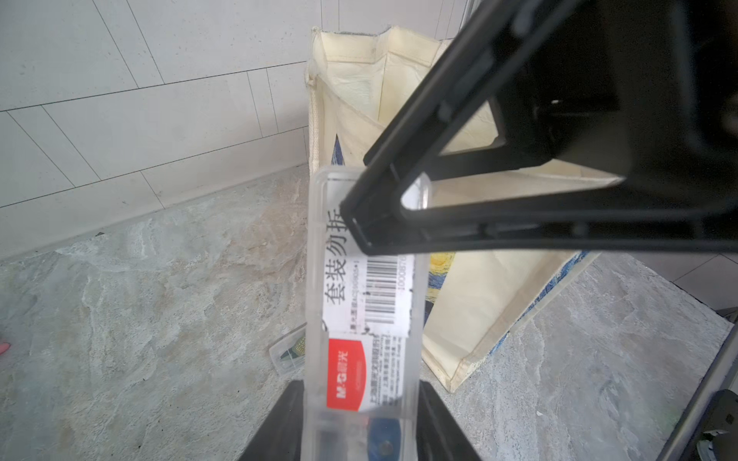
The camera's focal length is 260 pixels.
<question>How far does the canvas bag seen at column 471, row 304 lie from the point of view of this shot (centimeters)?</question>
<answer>It's roughly 23.9 cm from the lens.</answer>
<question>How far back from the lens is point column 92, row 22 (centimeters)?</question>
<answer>It's 35.3 cm away.</answer>
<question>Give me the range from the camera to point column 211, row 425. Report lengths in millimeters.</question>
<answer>I'd say 301 mm.</answer>
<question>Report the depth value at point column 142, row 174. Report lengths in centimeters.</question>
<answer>Its depth is about 49.7 cm.</answer>
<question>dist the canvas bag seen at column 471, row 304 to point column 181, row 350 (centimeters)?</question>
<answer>It comes to 37.1 cm.</answer>
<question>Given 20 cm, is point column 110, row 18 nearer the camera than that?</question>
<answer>No</answer>
